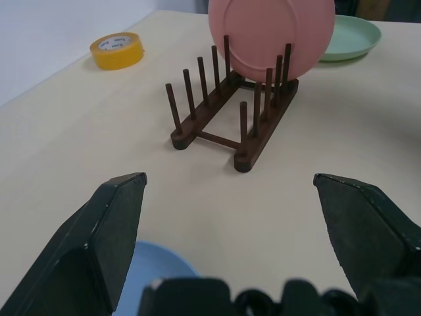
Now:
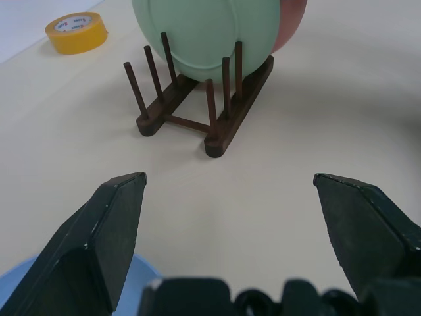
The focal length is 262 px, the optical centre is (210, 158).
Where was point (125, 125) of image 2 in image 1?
[160, 138]
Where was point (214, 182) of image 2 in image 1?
[242, 195]
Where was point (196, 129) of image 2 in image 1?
[226, 145]
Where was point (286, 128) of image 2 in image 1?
[311, 148]
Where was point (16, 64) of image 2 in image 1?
[62, 78]
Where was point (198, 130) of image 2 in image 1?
[228, 146]
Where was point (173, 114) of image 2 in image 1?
[204, 131]
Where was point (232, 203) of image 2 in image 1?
[258, 216]
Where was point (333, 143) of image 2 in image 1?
[357, 165]
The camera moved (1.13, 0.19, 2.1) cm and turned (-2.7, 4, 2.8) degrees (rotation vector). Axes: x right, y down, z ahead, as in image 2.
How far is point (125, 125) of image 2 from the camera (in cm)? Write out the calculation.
In image 1: (160, 138)
Lens distortion: small
Corrected for the turn = (160, 138) rotated by (2.7, -4, -2.8) degrees = (139, 128)
Disparity in x = 139 - 125 = 14 px
Pixels from centre = 139 - 210 = -71 px
Depth = (focal length * move right - pixels from centre * move ahead) / disparity = (262 * 1.13 - (-71) * 2.1) / 14 = (296.06 - (-149.1)) / 14 = 445.16 / 14 = 31.8 cm
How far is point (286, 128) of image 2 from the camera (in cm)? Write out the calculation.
In image 1: (311, 148)
Lens distortion: small
Corrected for the turn = (311, 148) rotated by (2.7, -4, -2.8) degrees = (290, 132)
Disparity in x = 290 - 286 = 4 px, too small to triangulate
Depth ≈ 29.5 cm
